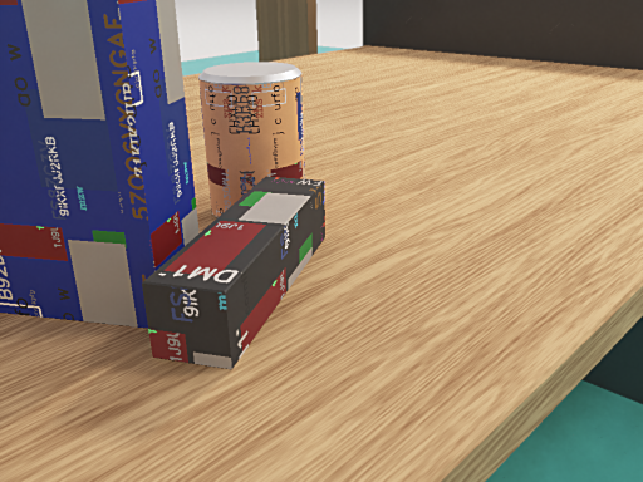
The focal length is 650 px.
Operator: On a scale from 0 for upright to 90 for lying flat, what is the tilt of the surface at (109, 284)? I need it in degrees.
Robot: 0
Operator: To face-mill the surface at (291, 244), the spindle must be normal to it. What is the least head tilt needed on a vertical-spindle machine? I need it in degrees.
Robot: 90
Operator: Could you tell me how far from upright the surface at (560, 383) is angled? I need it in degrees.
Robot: 0
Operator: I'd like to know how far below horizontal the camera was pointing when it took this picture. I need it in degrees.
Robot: 24
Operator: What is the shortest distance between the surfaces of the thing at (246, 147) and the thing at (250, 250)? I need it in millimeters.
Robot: 8
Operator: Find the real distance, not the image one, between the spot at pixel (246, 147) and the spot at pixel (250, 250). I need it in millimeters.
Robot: 135
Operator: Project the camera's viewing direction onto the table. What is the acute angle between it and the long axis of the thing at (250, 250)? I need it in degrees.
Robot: 17
